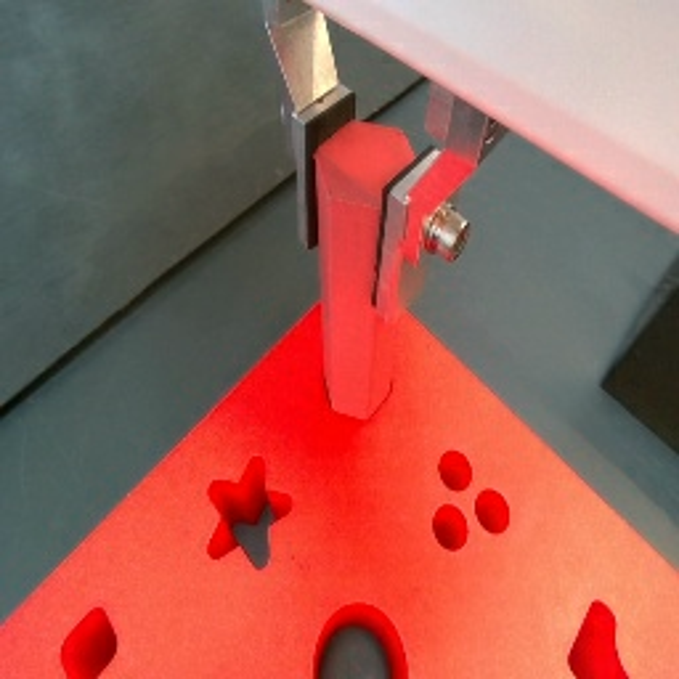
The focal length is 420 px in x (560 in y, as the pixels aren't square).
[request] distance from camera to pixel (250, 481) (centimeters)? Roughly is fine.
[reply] Roughly 20 centimeters.
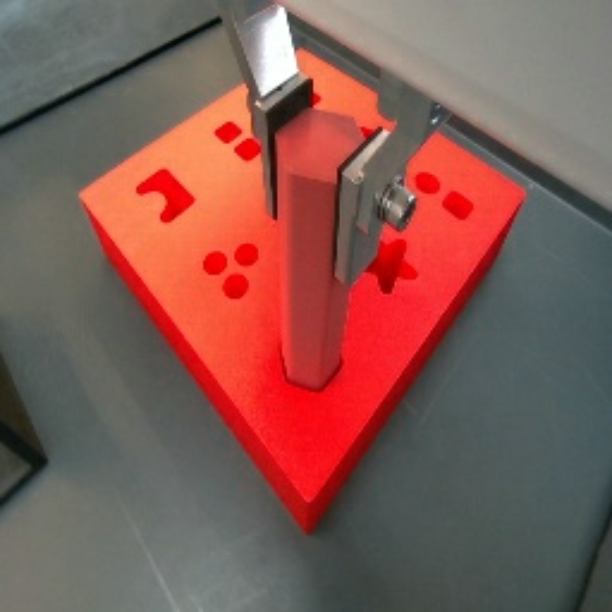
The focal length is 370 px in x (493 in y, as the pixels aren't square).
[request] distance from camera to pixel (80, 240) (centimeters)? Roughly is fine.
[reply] Roughly 31 centimeters.
